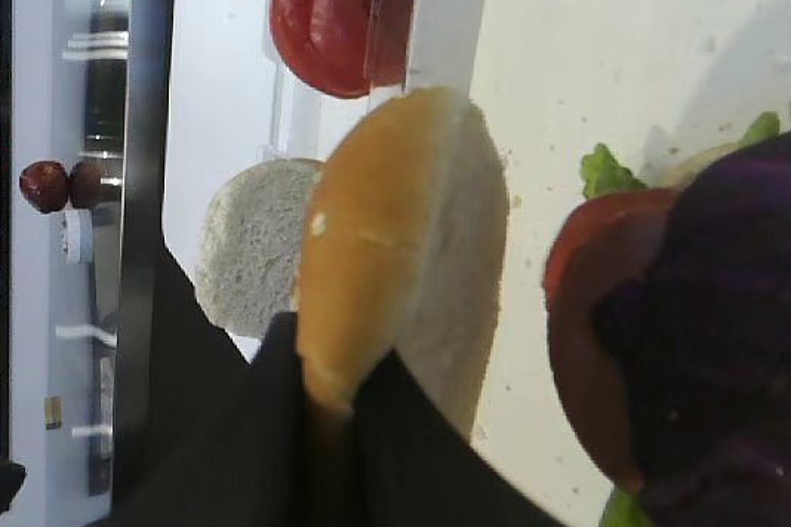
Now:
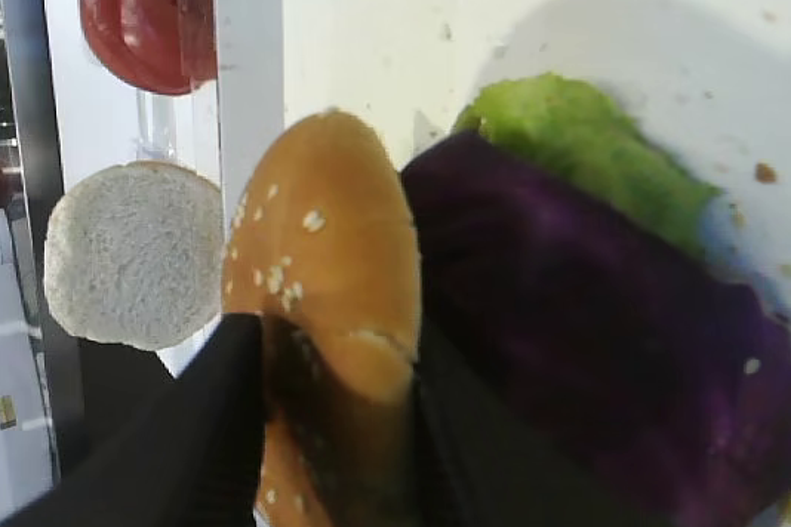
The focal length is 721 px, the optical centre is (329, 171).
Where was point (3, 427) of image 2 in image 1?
[49, 427]
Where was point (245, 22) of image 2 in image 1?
[441, 30]
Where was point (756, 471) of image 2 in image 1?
out of view
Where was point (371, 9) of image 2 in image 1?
[601, 22]
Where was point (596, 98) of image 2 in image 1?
out of view
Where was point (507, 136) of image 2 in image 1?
out of view
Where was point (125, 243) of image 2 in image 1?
[278, 239]
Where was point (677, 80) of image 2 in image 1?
out of view
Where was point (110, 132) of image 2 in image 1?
[232, 139]
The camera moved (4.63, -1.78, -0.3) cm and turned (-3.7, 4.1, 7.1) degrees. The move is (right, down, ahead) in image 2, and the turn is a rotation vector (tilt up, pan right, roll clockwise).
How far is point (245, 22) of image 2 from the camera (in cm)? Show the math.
Match in image 1: (441, 30)
Lens distortion: small
Corrected for the turn = (441, 30) rotated by (3.7, -4.1, -7.1) degrees = (369, -27)
Disparity in x = 369 - 245 = 124 px
Pixels from centre = 369 - 329 = 40 px
Depth = (focal length · move right - pixels from centre · move ahead) / disparity = (721 · 4.63 - 40 · (-0.3)) / 124 = (3338.23 - (-12)) / 124 = 3350.23 / 124 = 27.0 cm
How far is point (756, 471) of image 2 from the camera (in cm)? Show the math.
Match in image 1: out of view, so can't triangulate
Depth by eye ≈ 12.6 cm
